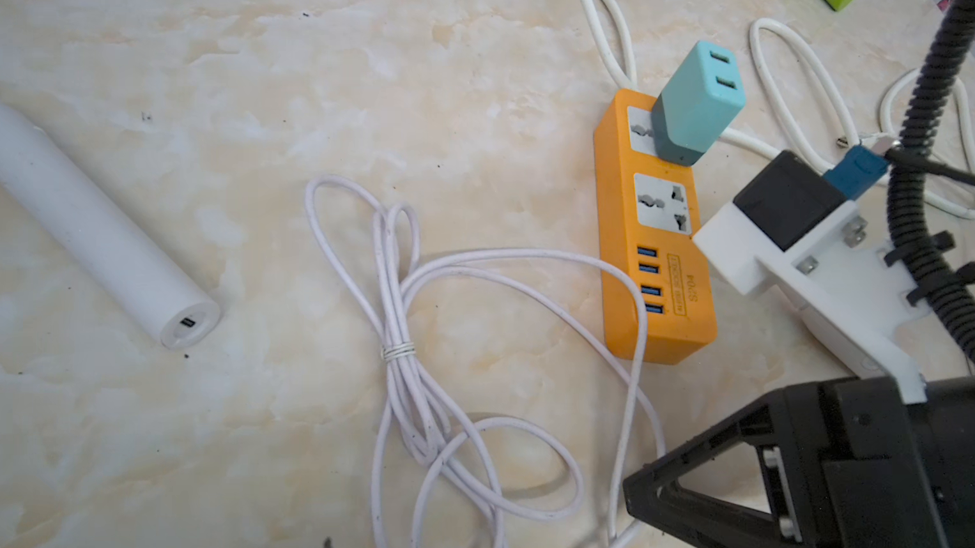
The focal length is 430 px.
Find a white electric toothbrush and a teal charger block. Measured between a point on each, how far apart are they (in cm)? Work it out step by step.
White electric toothbrush: at (176, 313), depth ≈ 16.5 cm
Teal charger block: at (700, 103), depth ≈ 22.2 cm
Offset across the image ≈ 24.8 cm
Depth offset = 22.2 - 16.5 = 5.7 cm
Total distance = √(offset across the image² + depth offset²) = √(24.8² + 5.7²) = 25.4 cm
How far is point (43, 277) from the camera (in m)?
0.18
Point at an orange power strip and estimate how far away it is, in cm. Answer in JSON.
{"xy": [645, 188], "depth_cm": 24.2}
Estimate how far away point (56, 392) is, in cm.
16.5
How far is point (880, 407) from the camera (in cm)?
11.3
